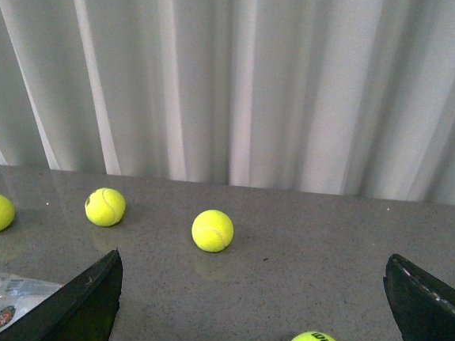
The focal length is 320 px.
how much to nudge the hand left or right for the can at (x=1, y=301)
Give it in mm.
left by 251
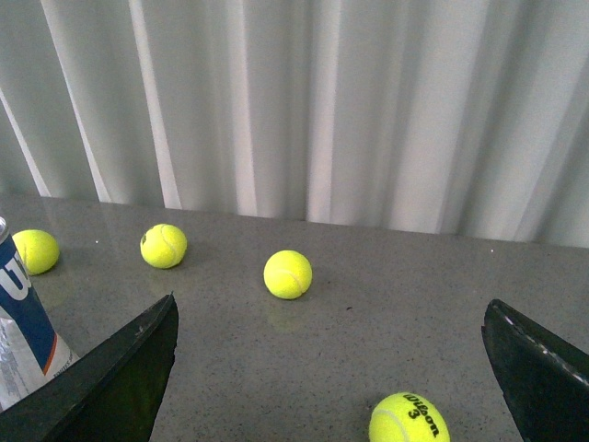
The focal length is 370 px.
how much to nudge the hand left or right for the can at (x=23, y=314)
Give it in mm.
left by 211
